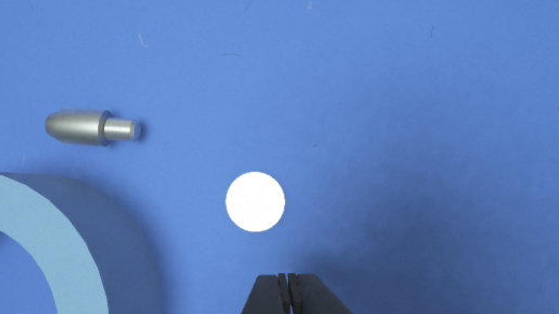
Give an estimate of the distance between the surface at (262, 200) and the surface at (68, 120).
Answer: 3.4 inches.
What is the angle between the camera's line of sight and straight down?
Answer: 6°.
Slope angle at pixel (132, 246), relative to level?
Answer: 90°.
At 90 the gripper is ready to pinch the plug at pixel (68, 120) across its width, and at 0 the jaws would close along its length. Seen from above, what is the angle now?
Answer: 6°.
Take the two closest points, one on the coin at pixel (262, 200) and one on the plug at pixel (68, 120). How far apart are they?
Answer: 1.7 inches.
